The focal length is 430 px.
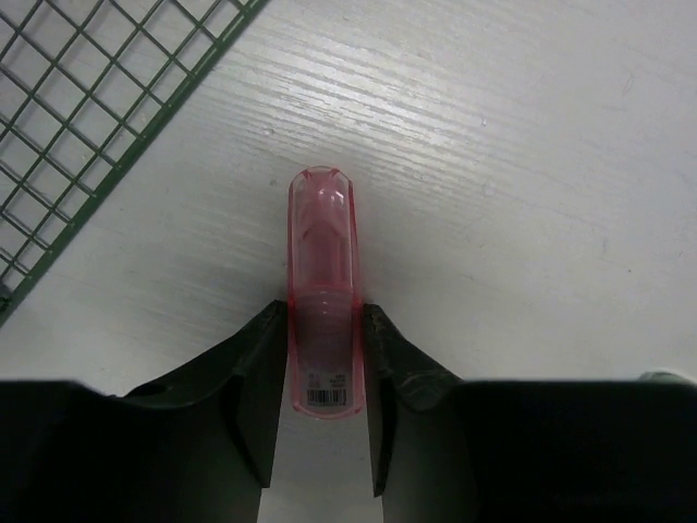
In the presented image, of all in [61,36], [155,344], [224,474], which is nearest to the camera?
[224,474]

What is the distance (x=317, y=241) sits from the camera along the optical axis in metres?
0.130

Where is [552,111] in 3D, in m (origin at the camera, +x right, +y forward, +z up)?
(0.068, 0.137, 0.050)

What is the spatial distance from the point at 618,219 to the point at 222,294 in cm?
13.9

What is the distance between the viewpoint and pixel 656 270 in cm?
14.9

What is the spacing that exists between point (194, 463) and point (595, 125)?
14.9cm

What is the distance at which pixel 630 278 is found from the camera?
15.0cm

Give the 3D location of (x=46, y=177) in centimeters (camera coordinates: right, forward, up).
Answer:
(-9.6, 13.8, 2.9)

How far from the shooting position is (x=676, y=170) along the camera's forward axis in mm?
141

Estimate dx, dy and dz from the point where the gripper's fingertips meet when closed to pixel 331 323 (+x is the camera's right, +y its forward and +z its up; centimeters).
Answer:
(0.3, -1.5, -0.1)

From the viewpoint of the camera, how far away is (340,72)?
0.437ft

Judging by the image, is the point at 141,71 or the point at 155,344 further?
the point at 155,344

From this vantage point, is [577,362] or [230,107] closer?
[230,107]

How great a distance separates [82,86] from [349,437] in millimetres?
151

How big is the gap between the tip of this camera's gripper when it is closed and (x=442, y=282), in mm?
42

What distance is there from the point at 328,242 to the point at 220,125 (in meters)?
0.052

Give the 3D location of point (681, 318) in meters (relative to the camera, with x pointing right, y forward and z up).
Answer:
(0.124, 0.154, -0.019)

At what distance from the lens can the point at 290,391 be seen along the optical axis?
0.517 ft

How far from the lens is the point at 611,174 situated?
141 mm

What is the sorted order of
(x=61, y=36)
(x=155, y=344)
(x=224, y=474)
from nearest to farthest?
(x=224, y=474) < (x=61, y=36) < (x=155, y=344)

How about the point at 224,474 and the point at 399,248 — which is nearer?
the point at 224,474

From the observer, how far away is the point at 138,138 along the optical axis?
0.446ft

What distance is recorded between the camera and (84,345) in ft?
0.505

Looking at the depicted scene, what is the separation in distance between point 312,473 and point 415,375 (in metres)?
0.106

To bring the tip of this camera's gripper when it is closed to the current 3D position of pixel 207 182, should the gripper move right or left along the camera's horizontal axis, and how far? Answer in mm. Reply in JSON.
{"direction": "left", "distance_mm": 38}

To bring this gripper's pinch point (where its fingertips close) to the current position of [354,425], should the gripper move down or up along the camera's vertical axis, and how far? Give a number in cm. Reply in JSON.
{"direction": "down", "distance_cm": 4.4}

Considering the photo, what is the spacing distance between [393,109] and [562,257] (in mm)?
77
